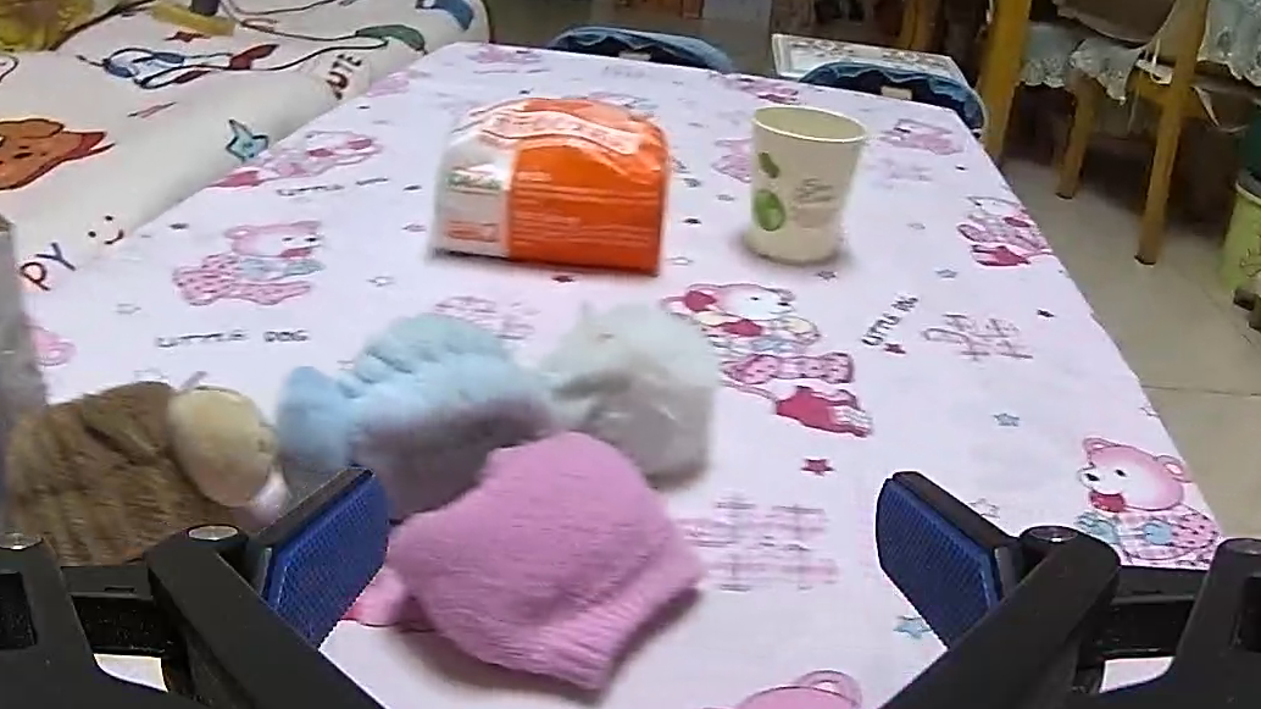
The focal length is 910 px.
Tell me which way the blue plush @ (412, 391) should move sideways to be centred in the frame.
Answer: Right
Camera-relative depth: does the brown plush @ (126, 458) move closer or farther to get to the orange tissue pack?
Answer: Farther
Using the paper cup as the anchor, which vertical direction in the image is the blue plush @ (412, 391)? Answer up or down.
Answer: Down
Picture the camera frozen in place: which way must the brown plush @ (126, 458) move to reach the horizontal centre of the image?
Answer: Right
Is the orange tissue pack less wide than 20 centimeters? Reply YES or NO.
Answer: YES
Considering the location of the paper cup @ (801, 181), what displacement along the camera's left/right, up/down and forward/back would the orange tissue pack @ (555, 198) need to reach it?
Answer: 12.6 centimeters to the right, 1.1 centimeters up, 2.9 centimeters forward
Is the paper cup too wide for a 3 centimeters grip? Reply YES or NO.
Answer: YES
